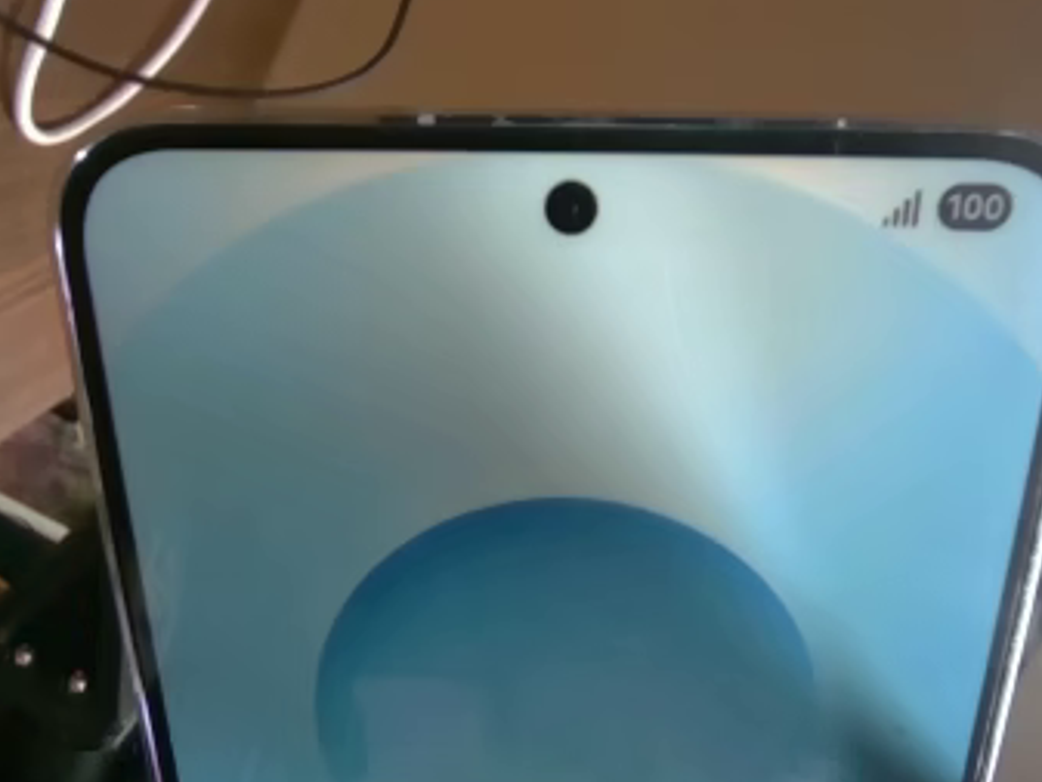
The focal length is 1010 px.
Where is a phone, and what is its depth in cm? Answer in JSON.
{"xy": [582, 400], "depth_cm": 7.8}
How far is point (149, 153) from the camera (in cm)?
7.1
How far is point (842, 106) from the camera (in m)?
0.812
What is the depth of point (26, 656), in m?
0.356
